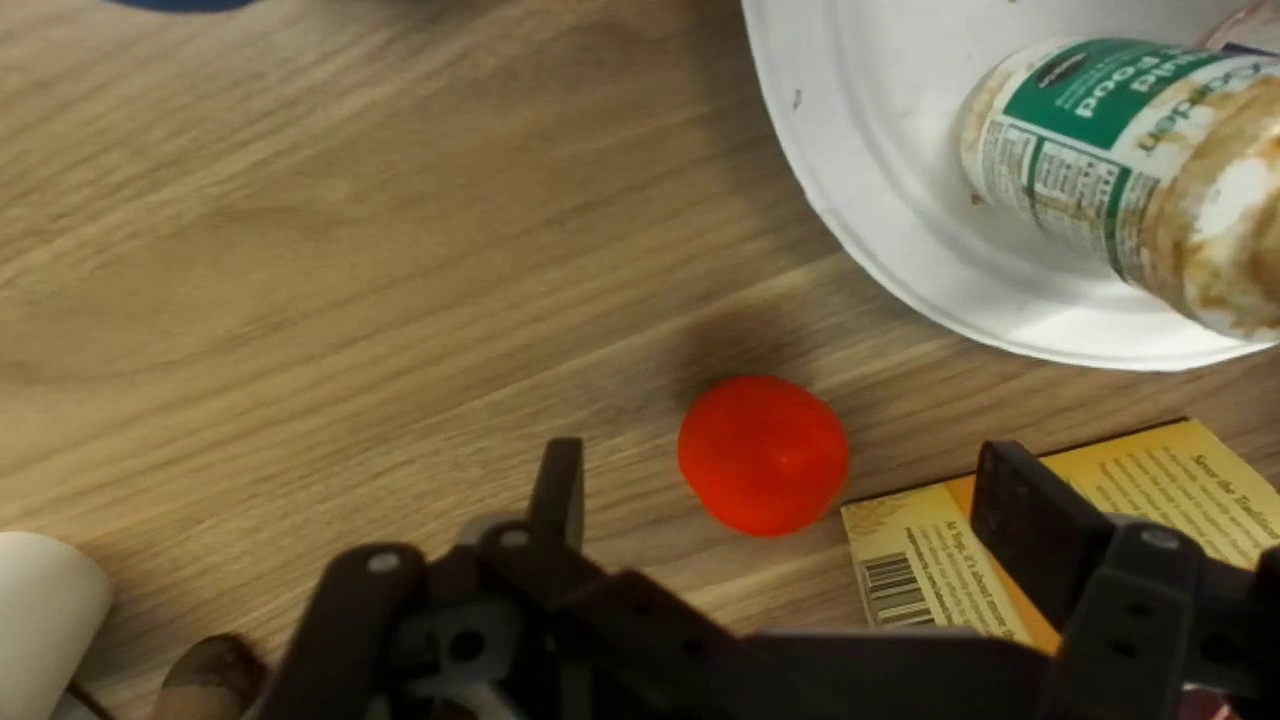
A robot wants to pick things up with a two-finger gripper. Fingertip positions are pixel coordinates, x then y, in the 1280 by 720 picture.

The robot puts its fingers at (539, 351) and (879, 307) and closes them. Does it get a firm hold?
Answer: No

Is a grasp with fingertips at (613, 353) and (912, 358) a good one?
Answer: No

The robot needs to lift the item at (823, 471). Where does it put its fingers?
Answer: [[611, 420], [893, 426]]

